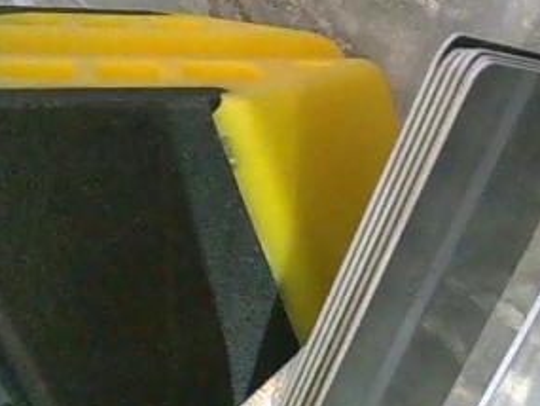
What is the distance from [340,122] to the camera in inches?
3.91

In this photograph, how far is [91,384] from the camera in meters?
0.09

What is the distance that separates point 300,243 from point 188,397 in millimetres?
24

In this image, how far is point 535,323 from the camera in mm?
133

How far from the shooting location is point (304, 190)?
0.302ft

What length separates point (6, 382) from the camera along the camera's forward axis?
93 mm

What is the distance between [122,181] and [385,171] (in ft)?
0.10

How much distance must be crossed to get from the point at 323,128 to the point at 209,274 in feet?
0.08

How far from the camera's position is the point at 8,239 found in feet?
0.27

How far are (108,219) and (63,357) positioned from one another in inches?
0.70

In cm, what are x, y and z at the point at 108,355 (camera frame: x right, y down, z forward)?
(-1.9, 1.8, 9.1)

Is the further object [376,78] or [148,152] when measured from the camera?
[376,78]

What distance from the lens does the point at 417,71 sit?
0.14 metres

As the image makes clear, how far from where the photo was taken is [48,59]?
0.10 meters

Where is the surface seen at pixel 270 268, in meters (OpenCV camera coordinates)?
(0.000, 0.008, 0.092)

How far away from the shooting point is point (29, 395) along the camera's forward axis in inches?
3.56

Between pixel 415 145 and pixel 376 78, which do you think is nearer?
pixel 415 145

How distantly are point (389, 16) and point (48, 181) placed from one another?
7.8 cm

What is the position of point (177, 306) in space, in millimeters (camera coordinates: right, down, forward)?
(-11, 12, 91)

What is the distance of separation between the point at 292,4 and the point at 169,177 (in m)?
0.07
